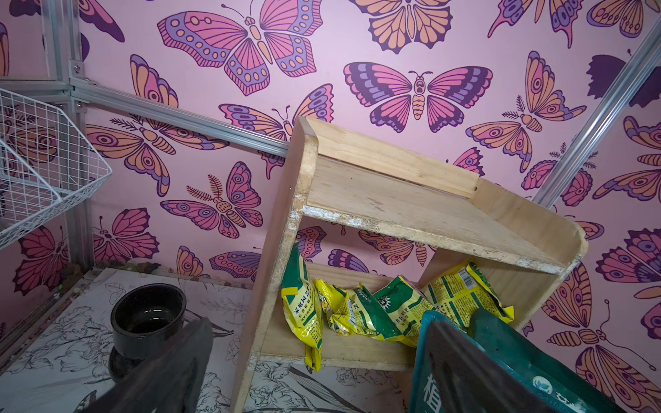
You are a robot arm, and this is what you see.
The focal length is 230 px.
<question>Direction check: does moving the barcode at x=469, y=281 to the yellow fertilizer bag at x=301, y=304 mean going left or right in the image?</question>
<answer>Left</answer>
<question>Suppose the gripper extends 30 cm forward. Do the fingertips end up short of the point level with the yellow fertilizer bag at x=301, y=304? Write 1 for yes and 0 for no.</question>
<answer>0</answer>
